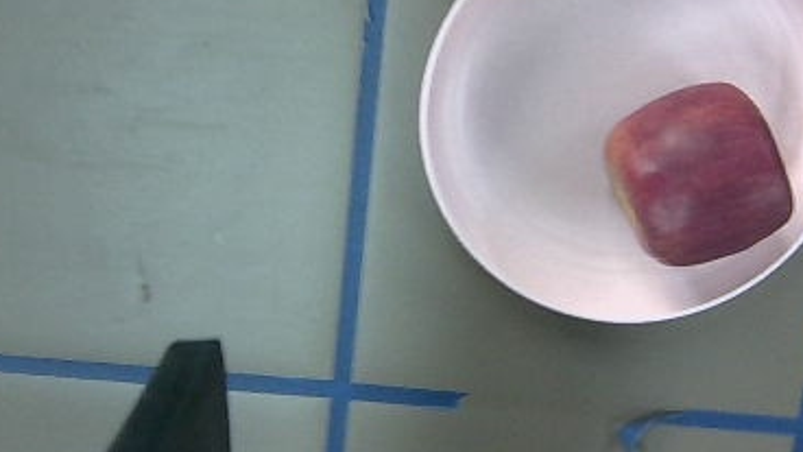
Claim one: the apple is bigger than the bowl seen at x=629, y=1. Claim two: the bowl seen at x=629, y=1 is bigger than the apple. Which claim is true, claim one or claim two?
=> Claim two
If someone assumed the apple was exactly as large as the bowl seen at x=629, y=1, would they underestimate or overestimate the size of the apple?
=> Overestimate
